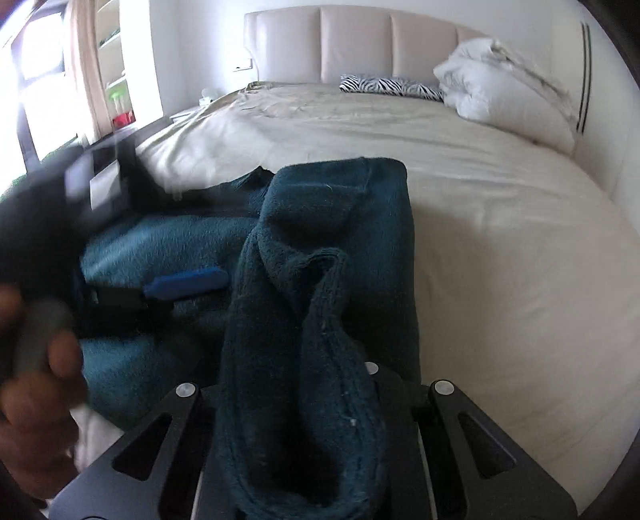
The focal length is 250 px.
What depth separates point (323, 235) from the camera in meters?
0.16

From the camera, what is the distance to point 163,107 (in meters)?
1.47

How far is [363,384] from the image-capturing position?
0.230ft

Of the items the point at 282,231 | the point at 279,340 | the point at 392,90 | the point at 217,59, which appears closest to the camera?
the point at 279,340

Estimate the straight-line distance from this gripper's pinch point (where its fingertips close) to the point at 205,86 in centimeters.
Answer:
238.3

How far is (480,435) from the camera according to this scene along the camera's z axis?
0.05m

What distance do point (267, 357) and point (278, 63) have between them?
72.47 inches

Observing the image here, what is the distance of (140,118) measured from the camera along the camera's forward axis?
1.52 meters

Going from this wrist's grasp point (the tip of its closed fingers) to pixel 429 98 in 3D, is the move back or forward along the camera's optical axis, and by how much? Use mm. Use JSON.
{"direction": "forward", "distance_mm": 849}

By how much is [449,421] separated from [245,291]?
10.3 centimetres

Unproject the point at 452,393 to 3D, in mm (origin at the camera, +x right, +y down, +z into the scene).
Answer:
(45, 44, 66)

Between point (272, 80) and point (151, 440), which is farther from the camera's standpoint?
point (272, 80)

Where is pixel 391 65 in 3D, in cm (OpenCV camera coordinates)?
(45.9, -121.2, 111.8)

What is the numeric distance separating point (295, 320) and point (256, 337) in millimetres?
20

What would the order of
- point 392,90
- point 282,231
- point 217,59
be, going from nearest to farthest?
point 282,231
point 392,90
point 217,59

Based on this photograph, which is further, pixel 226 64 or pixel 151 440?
pixel 226 64

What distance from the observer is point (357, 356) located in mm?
81

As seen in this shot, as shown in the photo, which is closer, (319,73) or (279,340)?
(279,340)

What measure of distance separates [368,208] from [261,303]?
0.11m

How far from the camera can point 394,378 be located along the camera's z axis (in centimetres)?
7.6

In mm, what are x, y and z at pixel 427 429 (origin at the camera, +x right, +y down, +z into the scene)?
(36, 54, 62)

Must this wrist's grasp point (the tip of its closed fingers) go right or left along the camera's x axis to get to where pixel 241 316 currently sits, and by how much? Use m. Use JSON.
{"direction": "left", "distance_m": 0.036}

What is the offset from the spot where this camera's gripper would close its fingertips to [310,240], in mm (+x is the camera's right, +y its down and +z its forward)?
(-5, -50, 23)

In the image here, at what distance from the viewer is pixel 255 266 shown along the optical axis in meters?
0.13

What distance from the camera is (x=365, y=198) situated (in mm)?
185

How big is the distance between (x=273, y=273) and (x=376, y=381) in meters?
0.07

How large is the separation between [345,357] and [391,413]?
26 millimetres
